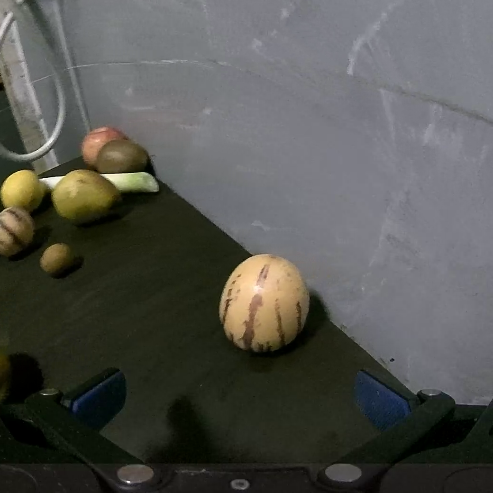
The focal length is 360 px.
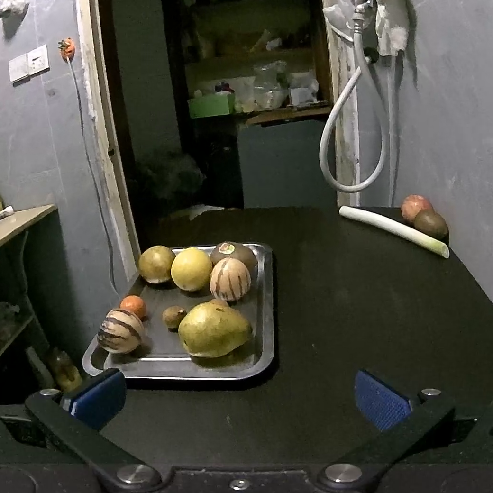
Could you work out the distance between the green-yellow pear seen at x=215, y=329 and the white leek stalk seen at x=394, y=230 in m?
Around 0.401m
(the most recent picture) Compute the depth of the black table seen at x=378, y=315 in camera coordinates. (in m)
Around 0.397m
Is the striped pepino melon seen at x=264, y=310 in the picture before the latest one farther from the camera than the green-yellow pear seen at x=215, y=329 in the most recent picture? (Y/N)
N
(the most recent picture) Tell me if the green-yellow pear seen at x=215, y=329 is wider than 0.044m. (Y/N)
Y
